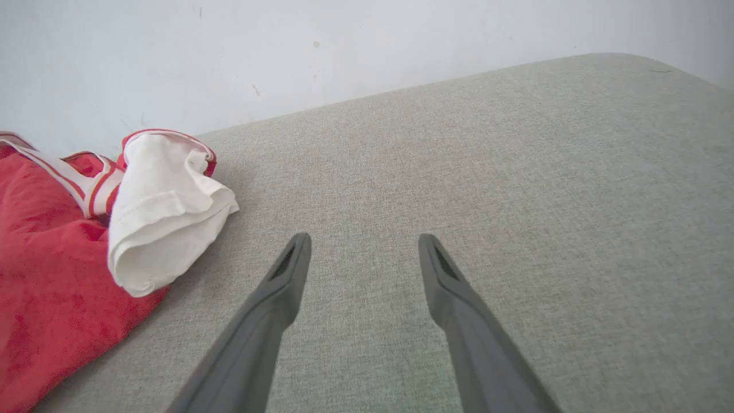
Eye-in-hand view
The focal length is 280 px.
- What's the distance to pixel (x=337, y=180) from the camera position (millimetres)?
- 227 millimeters
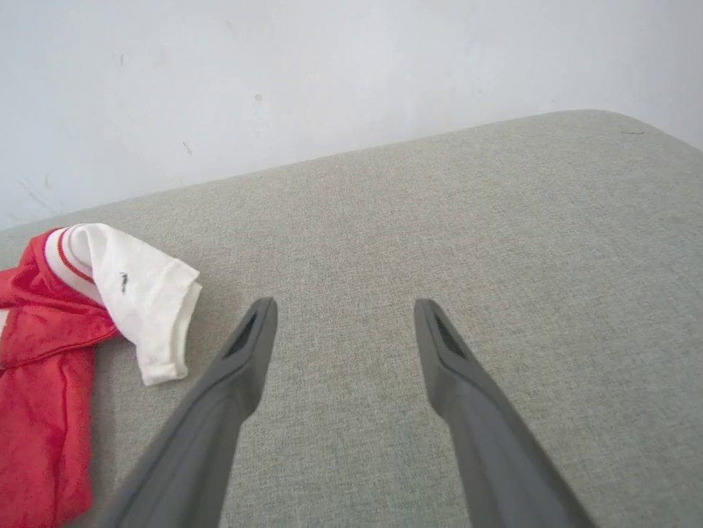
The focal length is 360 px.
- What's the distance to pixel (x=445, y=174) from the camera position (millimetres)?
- 330 millimeters
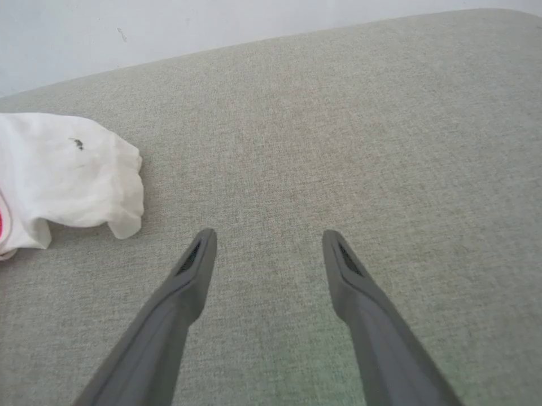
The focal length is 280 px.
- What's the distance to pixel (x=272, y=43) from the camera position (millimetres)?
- 302 millimeters
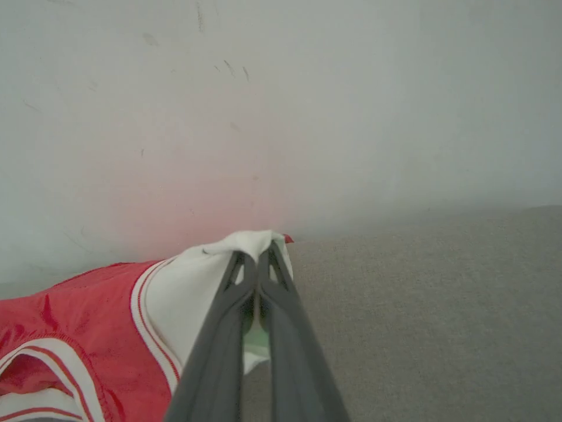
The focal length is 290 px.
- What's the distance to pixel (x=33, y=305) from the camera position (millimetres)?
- 211 millimeters
